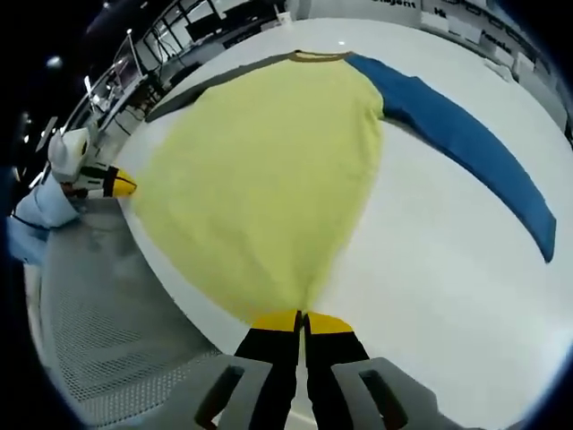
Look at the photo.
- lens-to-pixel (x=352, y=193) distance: 0.143 metres
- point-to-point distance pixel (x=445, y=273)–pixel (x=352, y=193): 0.098 metres
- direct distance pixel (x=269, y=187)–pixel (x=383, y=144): 0.115 metres
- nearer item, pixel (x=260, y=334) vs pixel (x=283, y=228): pixel (x=260, y=334)
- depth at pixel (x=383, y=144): 0.154 metres
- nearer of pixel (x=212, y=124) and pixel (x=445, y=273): pixel (x=445, y=273)
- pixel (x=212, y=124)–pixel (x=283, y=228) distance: 0.204 metres
